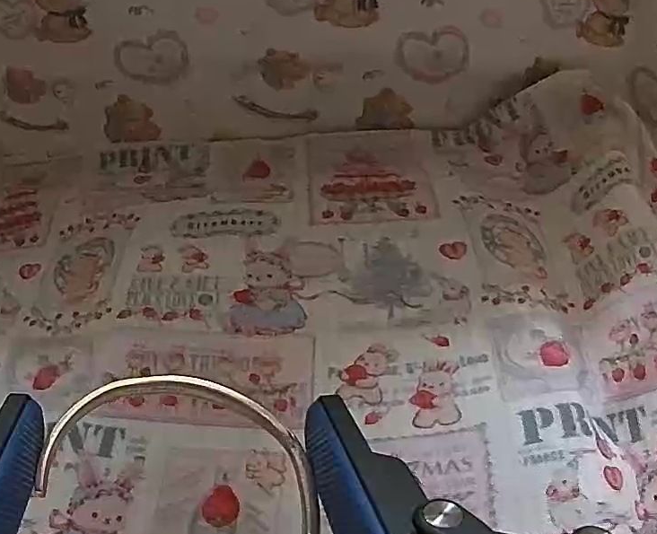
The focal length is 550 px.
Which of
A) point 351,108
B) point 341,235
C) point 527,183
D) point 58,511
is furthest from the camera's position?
point 351,108

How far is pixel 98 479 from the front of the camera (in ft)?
0.491

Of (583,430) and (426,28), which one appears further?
(426,28)

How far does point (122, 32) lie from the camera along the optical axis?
227 millimetres

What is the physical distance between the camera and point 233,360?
18.2cm

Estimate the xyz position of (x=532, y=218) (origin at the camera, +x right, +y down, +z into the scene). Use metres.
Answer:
(0.089, -0.020, 0.224)

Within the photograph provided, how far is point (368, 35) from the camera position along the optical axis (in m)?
0.240

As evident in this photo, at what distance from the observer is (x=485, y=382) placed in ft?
0.553

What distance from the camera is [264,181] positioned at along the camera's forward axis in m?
0.248

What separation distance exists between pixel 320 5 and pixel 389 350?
0.494 ft

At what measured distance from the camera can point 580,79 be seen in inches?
9.55

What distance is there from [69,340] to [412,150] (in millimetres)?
177

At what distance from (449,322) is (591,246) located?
0.071 m

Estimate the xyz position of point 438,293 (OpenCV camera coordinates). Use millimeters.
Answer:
(40, 10, 198)

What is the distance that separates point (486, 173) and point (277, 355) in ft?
0.437

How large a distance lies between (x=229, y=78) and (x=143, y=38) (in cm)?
4.6

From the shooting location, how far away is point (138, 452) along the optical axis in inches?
6.17

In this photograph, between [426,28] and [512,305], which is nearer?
[512,305]

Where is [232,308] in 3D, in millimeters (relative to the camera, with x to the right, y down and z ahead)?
(-34, 15, 197)

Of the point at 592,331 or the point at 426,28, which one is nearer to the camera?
the point at 592,331

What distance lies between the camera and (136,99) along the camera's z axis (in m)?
0.255

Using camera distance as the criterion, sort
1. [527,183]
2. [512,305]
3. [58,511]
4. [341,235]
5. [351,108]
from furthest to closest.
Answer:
[351,108]
[527,183]
[341,235]
[512,305]
[58,511]

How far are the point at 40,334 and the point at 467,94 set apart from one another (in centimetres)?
22.6
